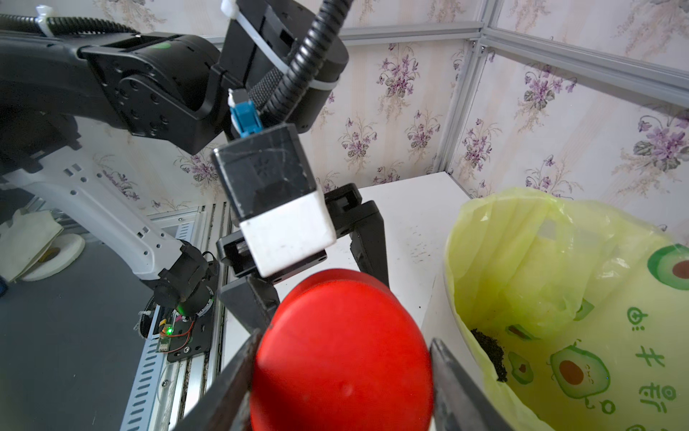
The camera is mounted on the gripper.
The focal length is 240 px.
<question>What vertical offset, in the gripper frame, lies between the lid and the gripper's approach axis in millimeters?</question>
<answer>Up: 14mm.</answer>
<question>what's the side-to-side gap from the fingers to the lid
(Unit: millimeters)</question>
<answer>Left: 2mm.</answer>
